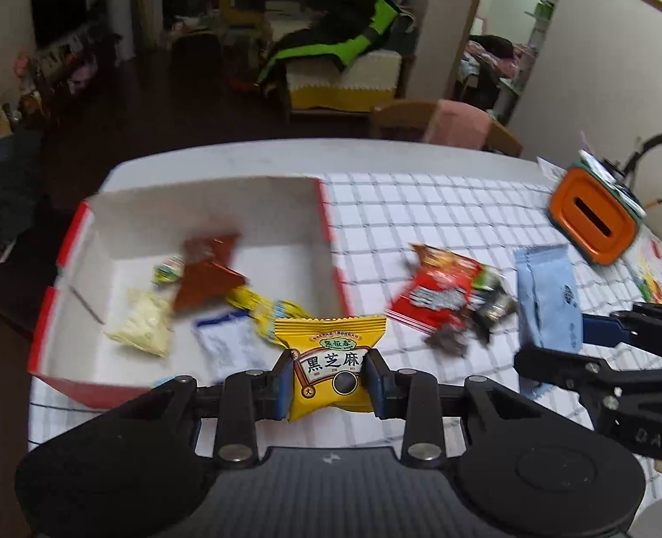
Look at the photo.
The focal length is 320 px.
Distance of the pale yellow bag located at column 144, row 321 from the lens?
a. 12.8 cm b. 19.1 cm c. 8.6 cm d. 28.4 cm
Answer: d
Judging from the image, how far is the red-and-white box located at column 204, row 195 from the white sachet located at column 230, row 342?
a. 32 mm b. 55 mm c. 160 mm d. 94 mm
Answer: c
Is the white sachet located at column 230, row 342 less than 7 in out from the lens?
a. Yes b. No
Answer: b
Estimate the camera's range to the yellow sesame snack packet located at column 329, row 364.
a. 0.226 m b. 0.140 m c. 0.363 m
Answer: b
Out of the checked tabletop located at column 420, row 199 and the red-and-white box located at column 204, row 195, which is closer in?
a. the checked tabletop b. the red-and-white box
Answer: b
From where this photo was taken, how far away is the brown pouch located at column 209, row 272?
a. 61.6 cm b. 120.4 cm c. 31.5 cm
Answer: c
